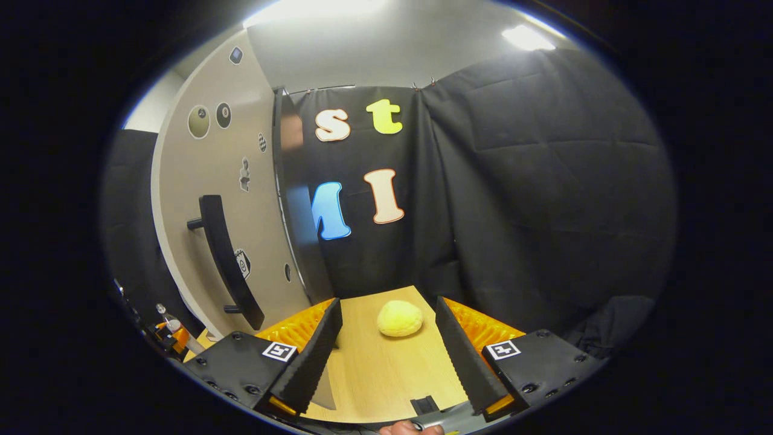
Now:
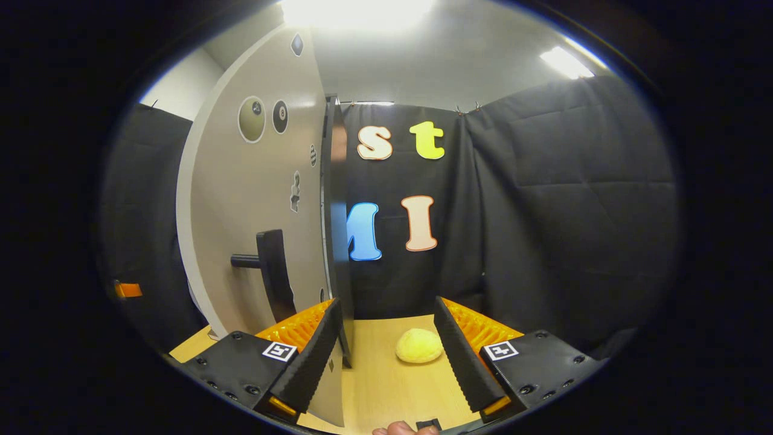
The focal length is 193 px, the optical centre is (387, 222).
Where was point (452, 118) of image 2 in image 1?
[408, 94]
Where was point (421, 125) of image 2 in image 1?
[377, 103]
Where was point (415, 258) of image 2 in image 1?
[385, 231]
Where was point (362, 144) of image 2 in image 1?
[320, 128]
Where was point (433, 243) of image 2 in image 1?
[400, 213]
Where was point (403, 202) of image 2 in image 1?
[366, 177]
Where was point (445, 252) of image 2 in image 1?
[414, 222]
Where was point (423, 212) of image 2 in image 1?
[386, 185]
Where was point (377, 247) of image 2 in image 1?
[345, 224]
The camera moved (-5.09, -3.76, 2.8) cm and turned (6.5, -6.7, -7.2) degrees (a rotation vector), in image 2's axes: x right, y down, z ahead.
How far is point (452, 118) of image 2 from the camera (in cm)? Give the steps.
Match in image 1: (408, 94)
Lens distortion: too large to triangulate
Depth by eye ~ 103.5 cm
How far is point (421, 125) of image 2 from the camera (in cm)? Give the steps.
Match in image 1: (377, 103)
Lens distortion: too large to triangulate
Depth by eye ~ 101.4 cm
